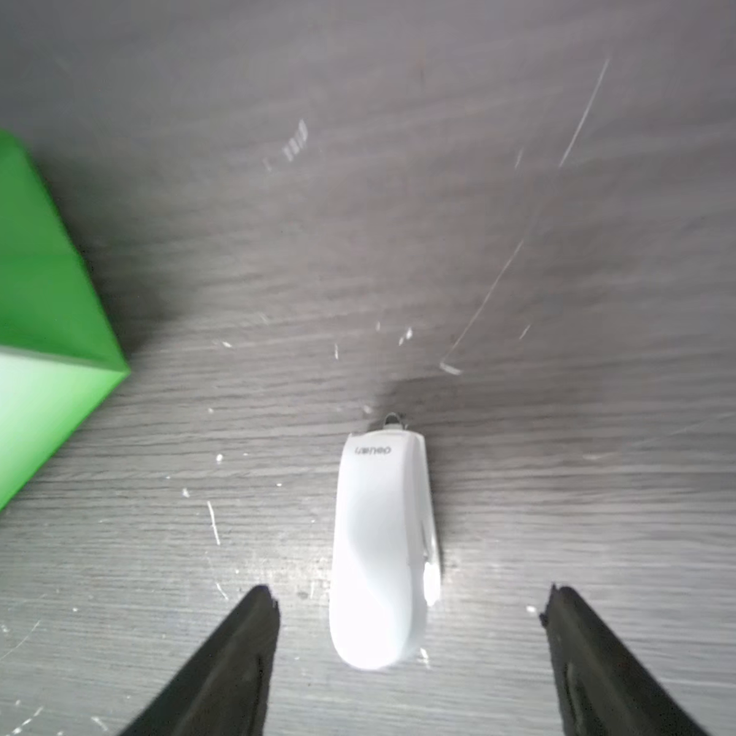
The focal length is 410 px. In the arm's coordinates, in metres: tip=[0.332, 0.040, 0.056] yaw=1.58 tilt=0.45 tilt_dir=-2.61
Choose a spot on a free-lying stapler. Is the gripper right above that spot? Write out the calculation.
Free-lying stapler: pixel (378, 555)
Where the gripper would land: (458, 520)
Offset right in the image ≈ -0.016 m
Offset up in the image ≈ 0.004 m
Image right, in the arm's axes = (cos(yaw), sin(yaw)) = (cos(1.58), sin(1.58)) = (-0.009, 1.000)
Image up, in the arm's axes = (-sin(yaw), cos(yaw)) = (-1.000, -0.009)
Move = offset right × image right + offset up × image up = -0.016 × (-0.009, 1.000) + 0.004 × (-1.000, -0.009) = (-0.004, -0.016) m
New position = tip + move = (0.332, 0.040) + (-0.004, -0.016) = (0.328, 0.024) m
Distance to move = √((-0.004)² + (-0.016)²) = 0.016 m
Lined up (within 0.02 m)? 0.016 < 0.02, so yes
